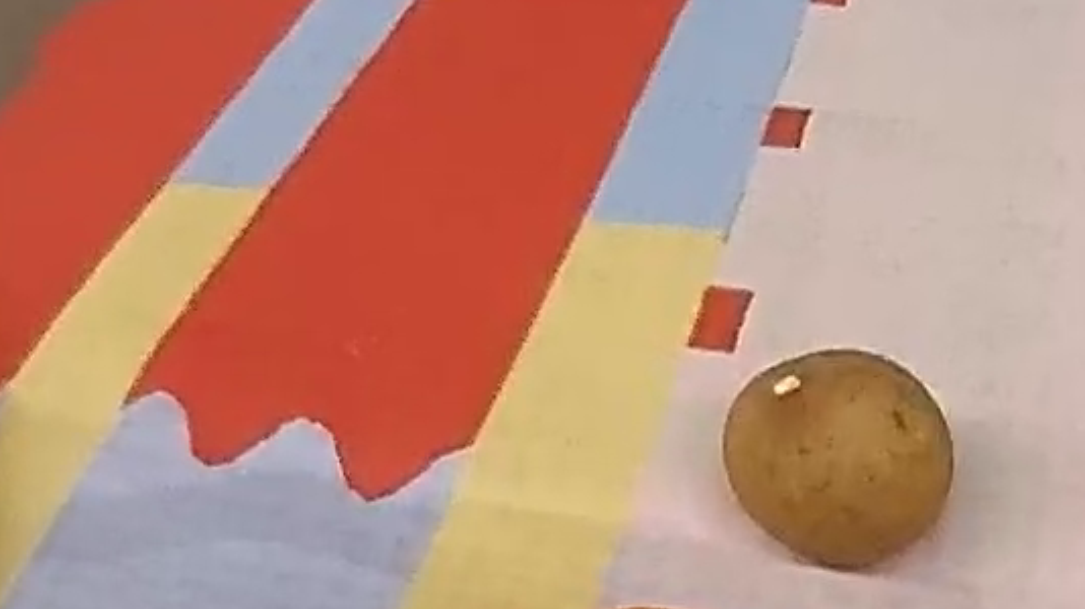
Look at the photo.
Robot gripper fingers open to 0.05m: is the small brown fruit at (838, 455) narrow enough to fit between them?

yes

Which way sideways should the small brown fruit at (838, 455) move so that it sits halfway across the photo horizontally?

left

